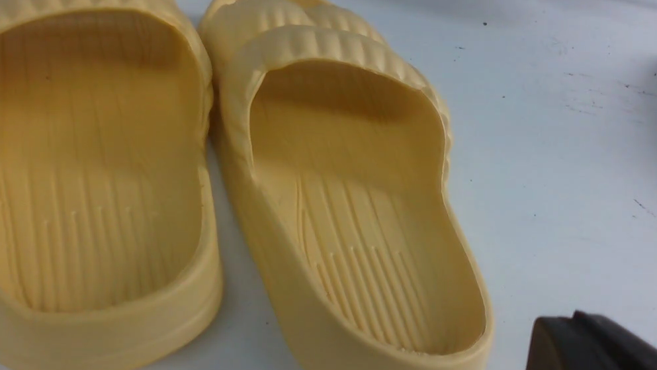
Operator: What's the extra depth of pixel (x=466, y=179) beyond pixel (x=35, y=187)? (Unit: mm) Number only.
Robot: 91
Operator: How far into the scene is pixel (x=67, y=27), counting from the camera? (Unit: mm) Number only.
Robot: 271
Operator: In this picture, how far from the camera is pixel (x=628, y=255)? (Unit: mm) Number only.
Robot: 302
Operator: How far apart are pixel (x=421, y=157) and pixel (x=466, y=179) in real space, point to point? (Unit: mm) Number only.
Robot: 53
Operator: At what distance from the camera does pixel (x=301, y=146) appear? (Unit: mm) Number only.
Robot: 276
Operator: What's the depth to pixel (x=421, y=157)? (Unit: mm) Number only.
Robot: 273
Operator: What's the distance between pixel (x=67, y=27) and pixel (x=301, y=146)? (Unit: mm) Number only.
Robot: 115
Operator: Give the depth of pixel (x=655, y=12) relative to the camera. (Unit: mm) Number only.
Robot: 542
